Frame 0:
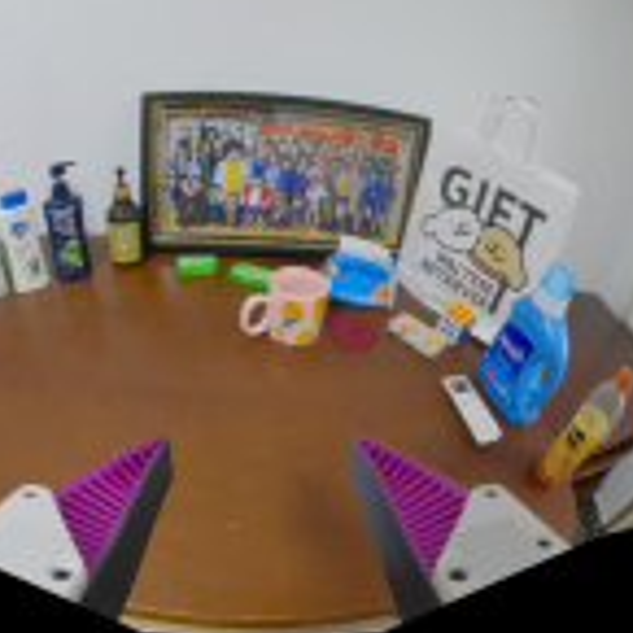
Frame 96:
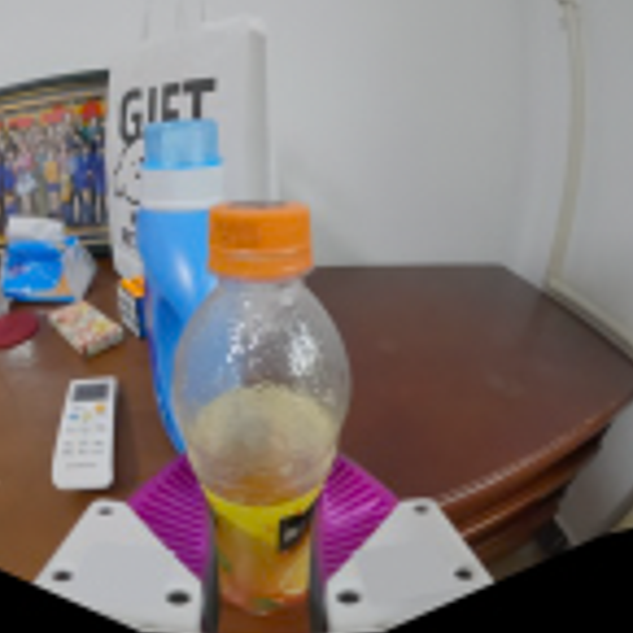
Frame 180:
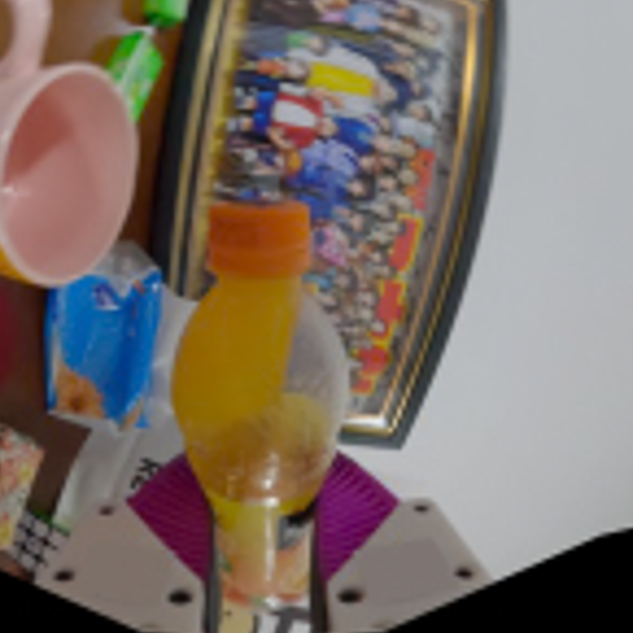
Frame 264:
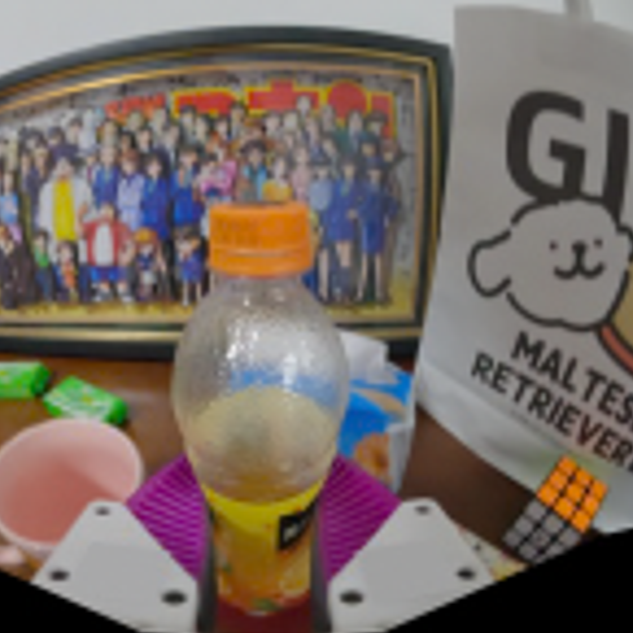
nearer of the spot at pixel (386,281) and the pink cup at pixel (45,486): pink cup at pixel (45,486)
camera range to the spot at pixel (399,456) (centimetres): 26
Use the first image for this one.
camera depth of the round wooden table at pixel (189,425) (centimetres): 47
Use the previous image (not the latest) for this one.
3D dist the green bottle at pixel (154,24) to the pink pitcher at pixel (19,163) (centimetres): 21
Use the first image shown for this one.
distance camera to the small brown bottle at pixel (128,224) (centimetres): 66
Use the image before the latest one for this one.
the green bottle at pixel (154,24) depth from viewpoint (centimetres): 25
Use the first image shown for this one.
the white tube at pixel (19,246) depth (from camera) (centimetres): 55
